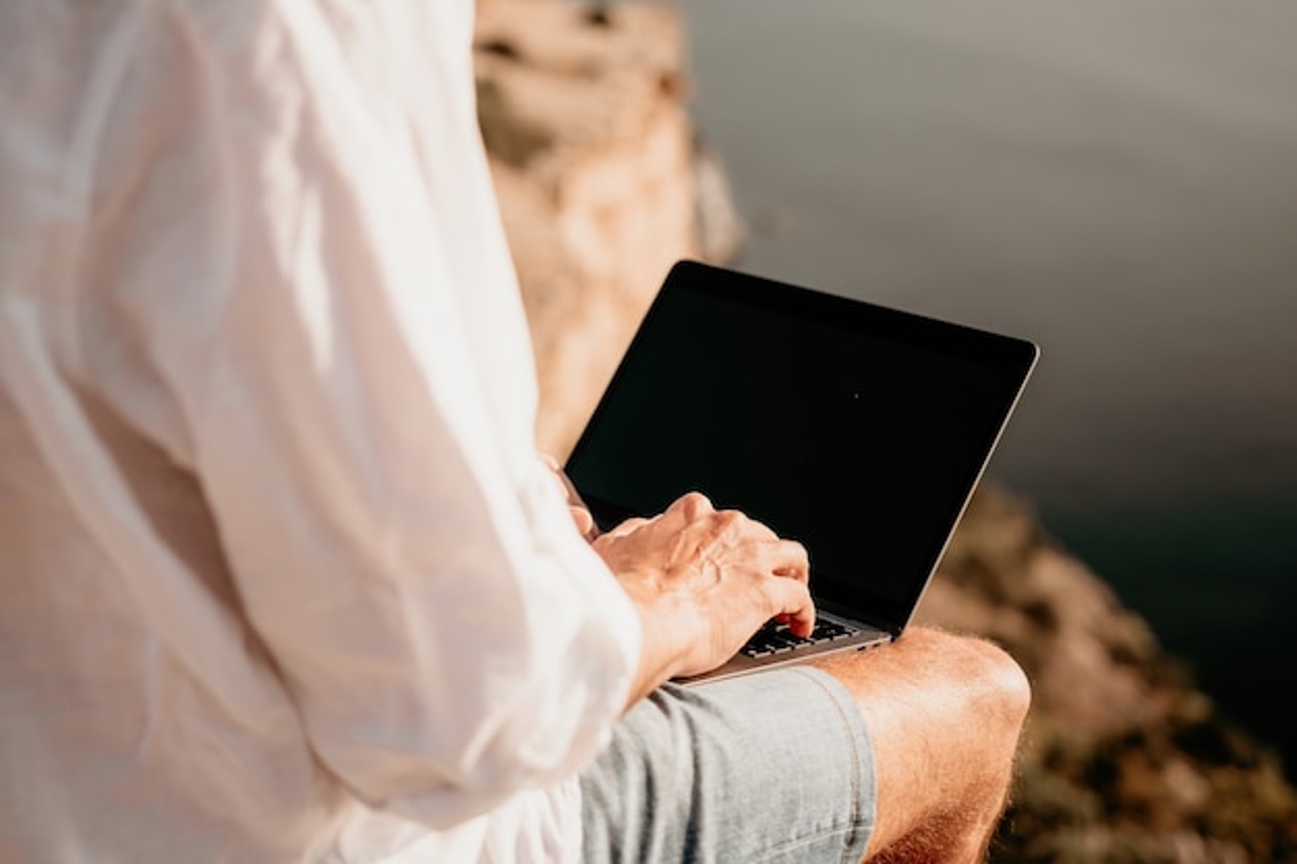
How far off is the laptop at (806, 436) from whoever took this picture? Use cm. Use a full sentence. The z-distance from the camera to the laptop at (806, 436) is 182.7 centimetres.
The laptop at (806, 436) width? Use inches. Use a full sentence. To fit around the laptop at (806, 436), the fingers should spread 11.2 inches.
